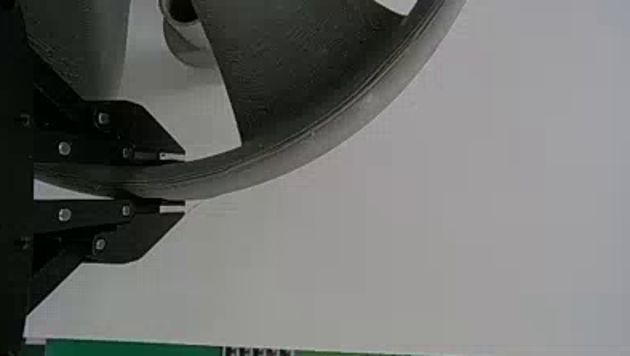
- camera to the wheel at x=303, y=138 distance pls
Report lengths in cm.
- 12.0 centimeters
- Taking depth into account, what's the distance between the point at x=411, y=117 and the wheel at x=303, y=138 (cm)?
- 25.0 centimeters
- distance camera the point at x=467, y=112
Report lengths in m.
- 0.343 meters
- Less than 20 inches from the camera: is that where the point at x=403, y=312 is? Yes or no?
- yes
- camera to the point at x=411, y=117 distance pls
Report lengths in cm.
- 34.4 centimeters
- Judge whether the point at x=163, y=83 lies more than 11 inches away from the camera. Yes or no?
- yes
